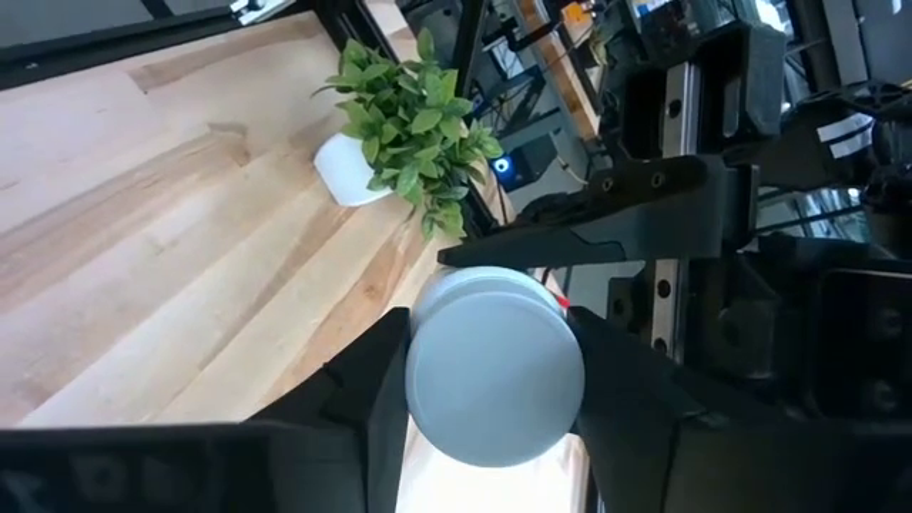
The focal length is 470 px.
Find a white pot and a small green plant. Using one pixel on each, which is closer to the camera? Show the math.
White pot: at (344, 168), depth ≈ 40.4 cm
Small green plant: at (403, 107), depth ≈ 33.8 cm
Comparison: 33.8 < 40.4
Closer to the camera: small green plant
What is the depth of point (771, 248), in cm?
14.6
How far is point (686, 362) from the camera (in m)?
0.161
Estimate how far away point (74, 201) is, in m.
0.261
